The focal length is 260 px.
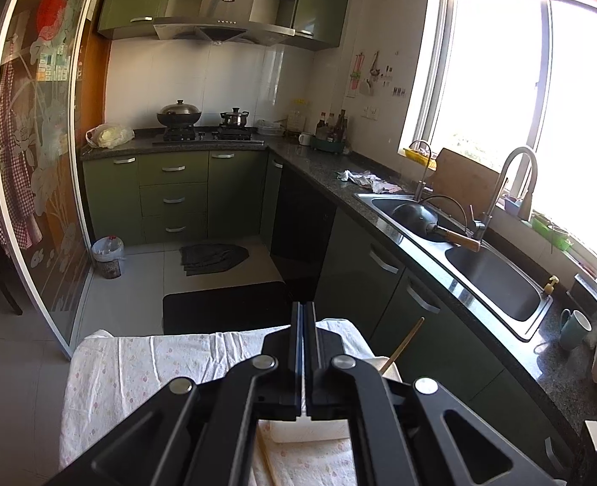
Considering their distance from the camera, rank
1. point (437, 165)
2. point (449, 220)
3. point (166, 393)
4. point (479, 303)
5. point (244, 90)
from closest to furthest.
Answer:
point (166, 393) < point (479, 303) < point (449, 220) < point (437, 165) < point (244, 90)

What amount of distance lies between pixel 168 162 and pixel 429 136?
161.3 cm

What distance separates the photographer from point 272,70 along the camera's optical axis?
1.872 meters

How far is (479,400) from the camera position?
45.4 centimetres

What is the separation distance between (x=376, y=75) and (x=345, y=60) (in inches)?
15.04

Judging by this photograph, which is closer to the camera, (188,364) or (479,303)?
(188,364)

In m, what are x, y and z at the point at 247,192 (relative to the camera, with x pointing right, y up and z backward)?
(-0.360, 0.361, -1.816)

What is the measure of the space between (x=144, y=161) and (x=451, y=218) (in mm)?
1723

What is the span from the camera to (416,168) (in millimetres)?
1302

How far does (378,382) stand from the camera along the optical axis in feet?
0.205

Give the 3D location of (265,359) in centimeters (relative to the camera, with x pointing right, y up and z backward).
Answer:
(-1.0, -3.6, -7.6)

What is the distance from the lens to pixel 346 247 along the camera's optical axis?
0.995 meters

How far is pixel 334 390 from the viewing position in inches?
2.63

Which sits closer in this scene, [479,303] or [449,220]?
[479,303]

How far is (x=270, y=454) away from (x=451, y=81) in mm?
1731

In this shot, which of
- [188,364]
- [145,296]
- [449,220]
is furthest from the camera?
[145,296]

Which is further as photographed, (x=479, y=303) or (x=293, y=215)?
(x=293, y=215)

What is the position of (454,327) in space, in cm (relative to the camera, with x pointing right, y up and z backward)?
(39.5, -21.3, -55.3)

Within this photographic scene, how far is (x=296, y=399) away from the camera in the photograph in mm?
63

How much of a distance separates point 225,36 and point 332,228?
159.8 centimetres

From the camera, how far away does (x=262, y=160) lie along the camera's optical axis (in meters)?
1.722

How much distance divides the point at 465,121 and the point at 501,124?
0.233 metres

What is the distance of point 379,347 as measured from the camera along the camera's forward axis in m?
0.842
